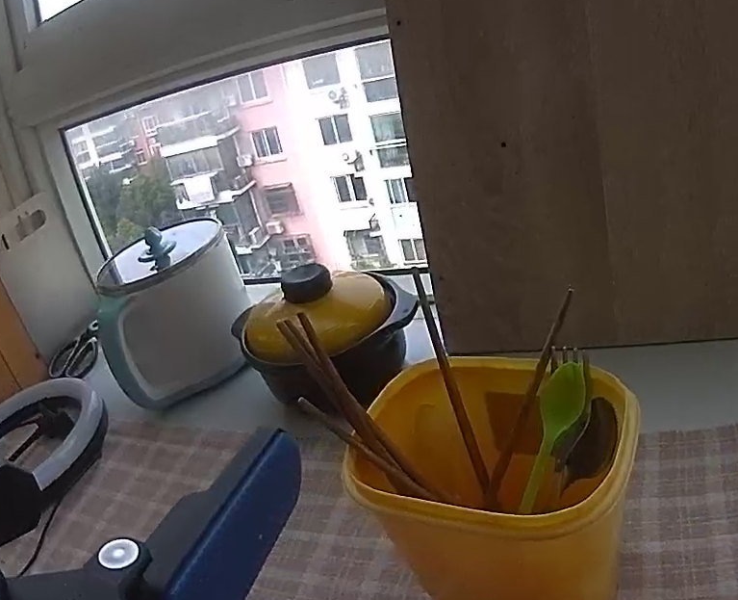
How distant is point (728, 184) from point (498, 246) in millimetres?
218

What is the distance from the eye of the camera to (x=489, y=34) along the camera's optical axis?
1.509 feet

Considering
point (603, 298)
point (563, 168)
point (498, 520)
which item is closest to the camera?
point (498, 520)

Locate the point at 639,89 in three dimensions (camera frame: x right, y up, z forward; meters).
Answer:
(0.217, 0.176, 0.430)

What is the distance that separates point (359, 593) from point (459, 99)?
0.406 meters

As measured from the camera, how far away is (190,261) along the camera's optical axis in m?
0.616

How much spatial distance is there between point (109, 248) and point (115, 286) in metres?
0.357

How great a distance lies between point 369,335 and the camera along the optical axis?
0.529 meters

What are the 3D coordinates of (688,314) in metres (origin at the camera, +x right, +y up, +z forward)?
(0.295, -0.017, 0.494)

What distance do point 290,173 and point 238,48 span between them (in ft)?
0.606

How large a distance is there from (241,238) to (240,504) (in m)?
0.742

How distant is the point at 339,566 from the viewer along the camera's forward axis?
1.347 ft

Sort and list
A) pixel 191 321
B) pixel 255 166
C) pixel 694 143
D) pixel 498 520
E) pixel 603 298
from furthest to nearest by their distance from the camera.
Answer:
1. pixel 255 166
2. pixel 191 321
3. pixel 603 298
4. pixel 694 143
5. pixel 498 520

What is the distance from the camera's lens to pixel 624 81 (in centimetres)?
43.2

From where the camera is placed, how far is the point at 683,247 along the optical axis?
470mm

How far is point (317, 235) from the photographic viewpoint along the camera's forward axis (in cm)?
77.0

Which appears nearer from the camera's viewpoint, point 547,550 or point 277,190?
point 547,550

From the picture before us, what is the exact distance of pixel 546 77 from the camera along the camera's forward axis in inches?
17.99

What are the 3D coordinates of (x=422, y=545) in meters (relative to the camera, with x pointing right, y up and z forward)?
(0.022, -0.125, 0.285)

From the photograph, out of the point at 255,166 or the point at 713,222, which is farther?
the point at 255,166

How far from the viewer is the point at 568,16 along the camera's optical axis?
0.428 m

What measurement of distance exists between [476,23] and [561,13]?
0.240 feet

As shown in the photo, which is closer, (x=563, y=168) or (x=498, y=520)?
(x=498, y=520)
